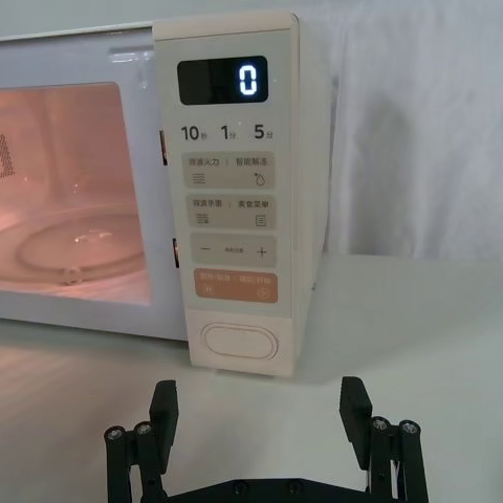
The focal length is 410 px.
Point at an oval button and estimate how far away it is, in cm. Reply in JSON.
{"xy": [226, 340], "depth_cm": 30.7}
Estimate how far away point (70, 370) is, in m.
0.345
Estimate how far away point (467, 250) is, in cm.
57.9
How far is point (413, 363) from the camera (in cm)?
33.8
